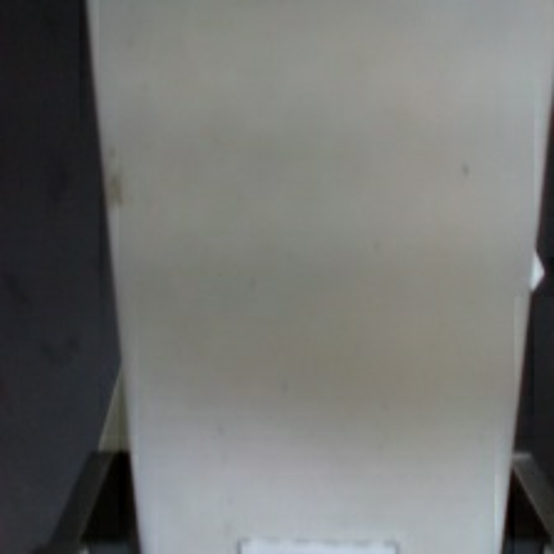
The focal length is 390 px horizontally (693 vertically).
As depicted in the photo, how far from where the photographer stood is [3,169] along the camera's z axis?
0.646ft
